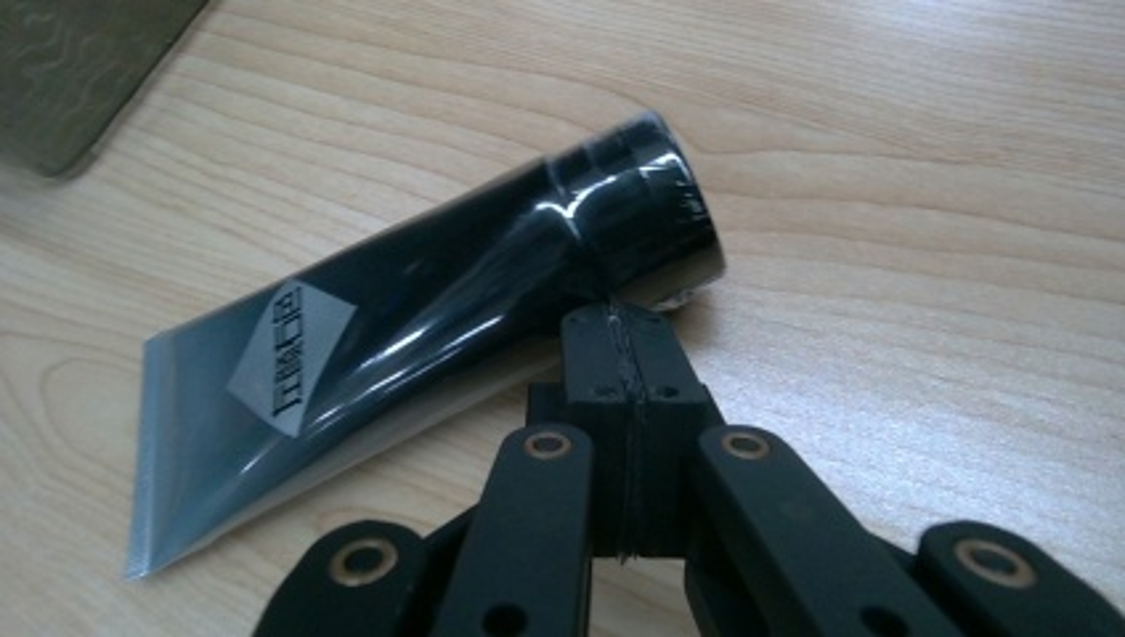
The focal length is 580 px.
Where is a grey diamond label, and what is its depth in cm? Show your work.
Position in the image: (306, 317)
Endpoints: (259, 416), (317, 291)
Size in the image = √((317 - 259)² + (416 - 291)²) = 138 px
True size ≈ 2.9 cm
Distance = focal length · true size / size in the image = 580 · 2.9 / 138 = 12.2 cm
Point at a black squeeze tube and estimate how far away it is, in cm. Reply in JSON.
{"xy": [587, 229], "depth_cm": 11.0}
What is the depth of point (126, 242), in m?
0.175
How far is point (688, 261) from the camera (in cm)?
9.7
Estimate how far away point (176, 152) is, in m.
0.186
